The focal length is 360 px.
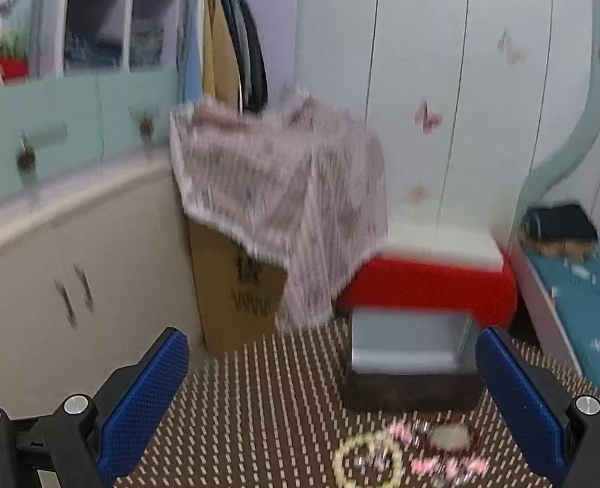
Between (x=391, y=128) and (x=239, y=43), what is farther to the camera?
(x=391, y=128)

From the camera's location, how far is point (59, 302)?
675 mm

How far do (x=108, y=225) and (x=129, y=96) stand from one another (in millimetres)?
387

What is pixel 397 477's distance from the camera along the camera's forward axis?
26.2 centimetres

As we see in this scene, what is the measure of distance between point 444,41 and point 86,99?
4.528 feet

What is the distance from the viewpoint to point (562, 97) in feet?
3.86

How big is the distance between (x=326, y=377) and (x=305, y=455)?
109mm

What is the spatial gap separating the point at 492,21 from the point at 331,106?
84.0 centimetres

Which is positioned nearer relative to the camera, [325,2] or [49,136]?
[49,136]

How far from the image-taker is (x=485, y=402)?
33.3 centimetres

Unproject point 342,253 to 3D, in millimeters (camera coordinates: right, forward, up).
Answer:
(139, 1163, -31)

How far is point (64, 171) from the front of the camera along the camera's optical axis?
0.75m

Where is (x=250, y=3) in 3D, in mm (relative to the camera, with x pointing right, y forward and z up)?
(-254, 1352, 1083)

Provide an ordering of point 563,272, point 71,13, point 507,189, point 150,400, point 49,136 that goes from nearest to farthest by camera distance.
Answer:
point 150,400, point 49,136, point 71,13, point 563,272, point 507,189

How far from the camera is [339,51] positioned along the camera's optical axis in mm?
1426

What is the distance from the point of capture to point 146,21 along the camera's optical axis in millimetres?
998

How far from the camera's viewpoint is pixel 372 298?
1475 millimetres

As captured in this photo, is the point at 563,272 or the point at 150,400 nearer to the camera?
the point at 150,400

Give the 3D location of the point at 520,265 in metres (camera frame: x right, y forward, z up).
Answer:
(0.954, 1.341, -0.103)

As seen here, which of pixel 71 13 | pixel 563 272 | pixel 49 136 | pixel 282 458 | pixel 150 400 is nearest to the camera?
pixel 150 400

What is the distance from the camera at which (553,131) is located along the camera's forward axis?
1256 mm

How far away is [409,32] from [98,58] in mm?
1233

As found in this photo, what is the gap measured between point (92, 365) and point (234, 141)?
72.8 centimetres
